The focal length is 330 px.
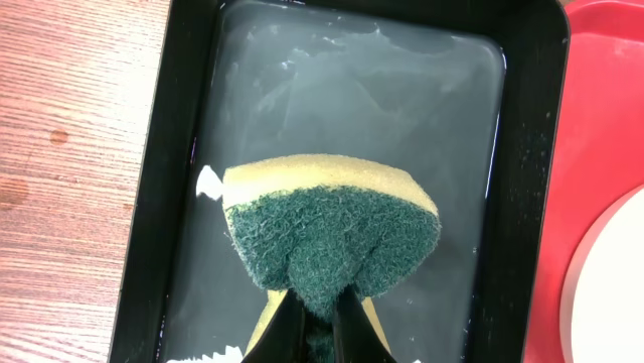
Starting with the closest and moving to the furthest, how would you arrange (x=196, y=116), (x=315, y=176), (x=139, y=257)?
(x=315, y=176) → (x=139, y=257) → (x=196, y=116)

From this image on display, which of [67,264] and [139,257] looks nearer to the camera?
[139,257]

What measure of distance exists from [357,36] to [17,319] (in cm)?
25.2

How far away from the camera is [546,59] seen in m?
0.161

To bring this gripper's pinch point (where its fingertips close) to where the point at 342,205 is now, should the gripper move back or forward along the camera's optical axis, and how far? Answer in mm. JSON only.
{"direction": "back", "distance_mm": 17}

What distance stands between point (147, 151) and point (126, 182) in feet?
0.185

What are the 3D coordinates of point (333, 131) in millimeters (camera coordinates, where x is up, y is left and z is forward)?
(29, -6, 187)

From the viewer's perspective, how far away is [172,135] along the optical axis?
0.162 meters

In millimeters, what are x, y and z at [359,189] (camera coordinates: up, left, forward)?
(-2, -9, 78)

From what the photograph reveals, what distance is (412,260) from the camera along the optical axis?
88 mm

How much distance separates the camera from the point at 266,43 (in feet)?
0.616

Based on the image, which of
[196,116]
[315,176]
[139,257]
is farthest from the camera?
[196,116]

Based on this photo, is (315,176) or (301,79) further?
(301,79)

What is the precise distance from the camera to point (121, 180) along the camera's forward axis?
7.36 inches

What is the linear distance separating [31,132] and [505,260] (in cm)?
27.3

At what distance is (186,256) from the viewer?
0.602ft

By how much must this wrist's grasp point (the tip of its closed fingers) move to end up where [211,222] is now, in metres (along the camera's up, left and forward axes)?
(0.011, 0.062, 0.089)

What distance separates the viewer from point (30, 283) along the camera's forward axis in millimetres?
184

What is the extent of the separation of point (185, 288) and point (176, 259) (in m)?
0.017

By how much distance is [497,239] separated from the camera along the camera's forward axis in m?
0.177

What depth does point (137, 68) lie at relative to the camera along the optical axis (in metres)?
0.189

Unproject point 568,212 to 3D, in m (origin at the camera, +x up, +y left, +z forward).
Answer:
(-0.018, -0.143, 0.189)

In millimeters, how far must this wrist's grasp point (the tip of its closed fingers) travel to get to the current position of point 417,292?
109

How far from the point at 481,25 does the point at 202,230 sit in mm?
194

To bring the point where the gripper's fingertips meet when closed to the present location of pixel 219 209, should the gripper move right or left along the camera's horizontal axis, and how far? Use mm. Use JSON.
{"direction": "left", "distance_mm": 57}

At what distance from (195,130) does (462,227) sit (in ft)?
0.528
